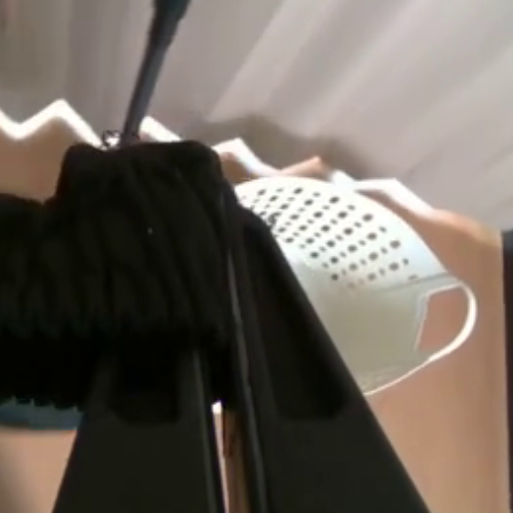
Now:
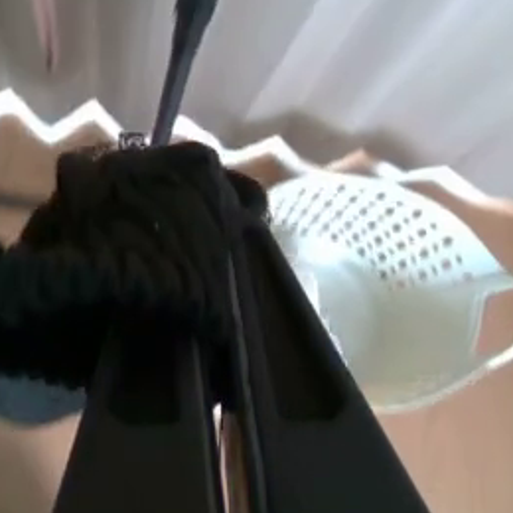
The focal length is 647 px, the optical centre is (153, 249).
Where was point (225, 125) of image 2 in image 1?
[189, 125]
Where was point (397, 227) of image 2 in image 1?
[349, 231]
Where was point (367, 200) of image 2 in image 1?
[322, 203]
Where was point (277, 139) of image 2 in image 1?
[238, 141]
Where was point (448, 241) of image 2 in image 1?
[396, 245]
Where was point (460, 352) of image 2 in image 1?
[404, 347]
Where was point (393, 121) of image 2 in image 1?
[347, 130]
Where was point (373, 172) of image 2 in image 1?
[328, 178]
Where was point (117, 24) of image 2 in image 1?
[89, 23]
